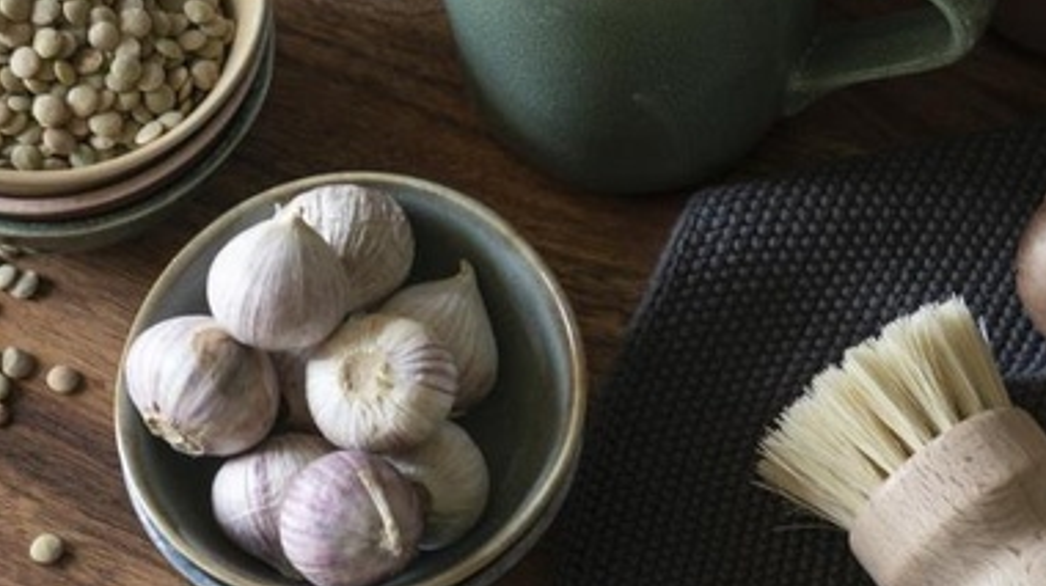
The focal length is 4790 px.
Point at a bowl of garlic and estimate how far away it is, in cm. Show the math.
Position in the image: (348, 403)
Edges: (141, 521), (557, 284)
Apparent size = √((557 - 141)² + (521 - 284)²) = 479 px
Real size ≈ 9.0 cm
Distance from the camera = focal length × real size / apparent size = 4790 × 9.0 / 479 = 90.0 cm
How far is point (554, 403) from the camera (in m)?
0.915
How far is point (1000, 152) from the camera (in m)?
0.964
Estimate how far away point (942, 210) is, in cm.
95.8
